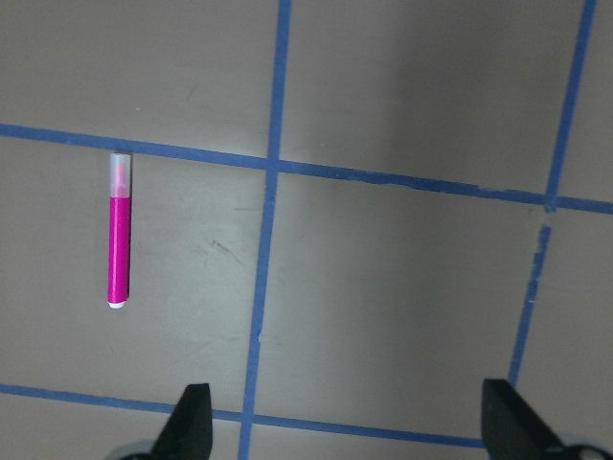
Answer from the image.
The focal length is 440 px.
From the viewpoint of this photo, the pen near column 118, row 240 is 38 centimetres away.
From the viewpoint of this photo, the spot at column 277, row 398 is 42 centimetres away.
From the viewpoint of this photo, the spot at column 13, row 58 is 36 centimetres away.
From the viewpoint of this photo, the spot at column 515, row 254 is 39 centimetres away.
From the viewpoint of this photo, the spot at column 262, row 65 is 36 centimetres away.
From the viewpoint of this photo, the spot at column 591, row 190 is 38 centimetres away.
